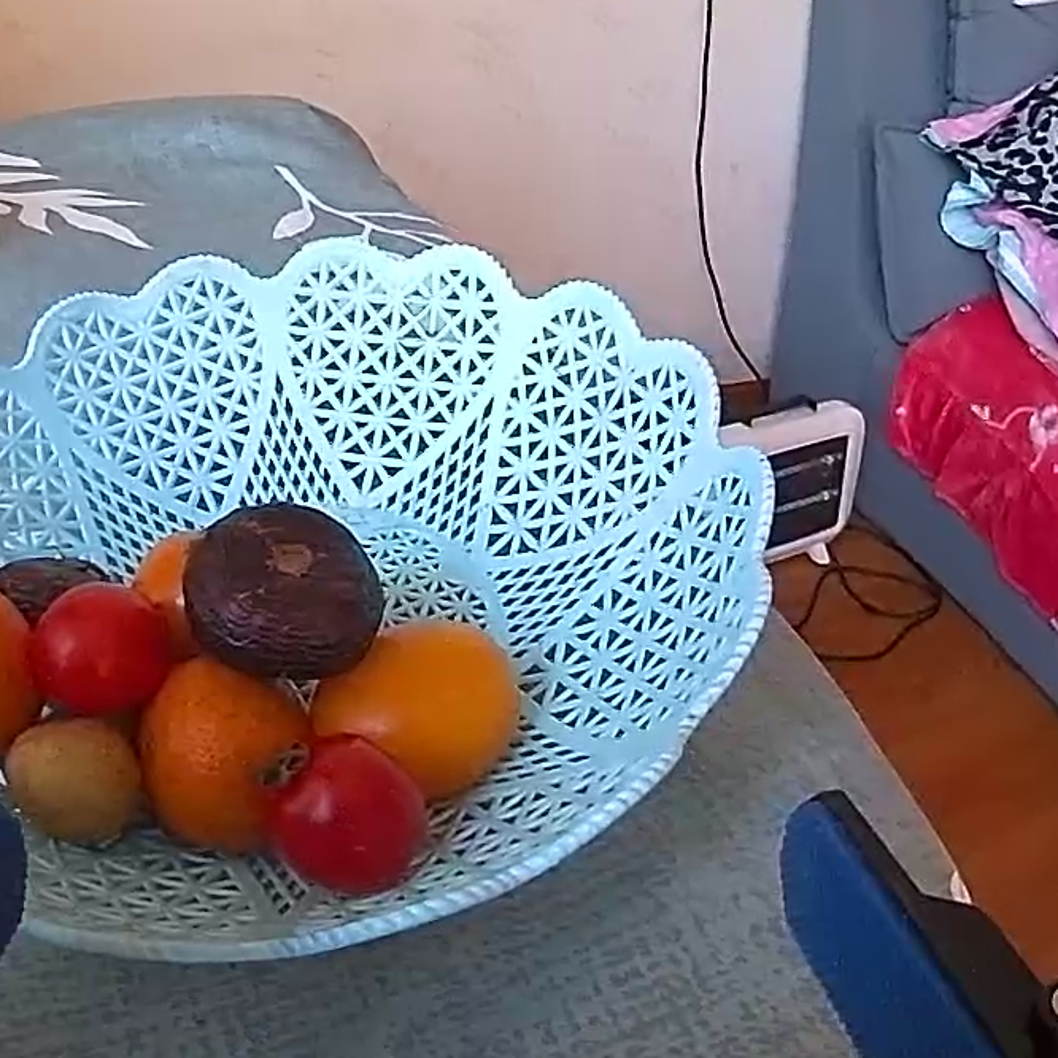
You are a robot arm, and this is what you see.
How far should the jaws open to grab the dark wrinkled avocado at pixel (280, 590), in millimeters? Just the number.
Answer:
40
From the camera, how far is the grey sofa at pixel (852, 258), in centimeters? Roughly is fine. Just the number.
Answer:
134
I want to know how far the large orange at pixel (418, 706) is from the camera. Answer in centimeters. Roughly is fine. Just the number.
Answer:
18
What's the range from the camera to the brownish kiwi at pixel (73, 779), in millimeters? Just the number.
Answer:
175
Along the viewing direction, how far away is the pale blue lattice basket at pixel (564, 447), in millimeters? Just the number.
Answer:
253
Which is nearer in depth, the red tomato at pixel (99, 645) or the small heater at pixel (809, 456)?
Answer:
red tomato
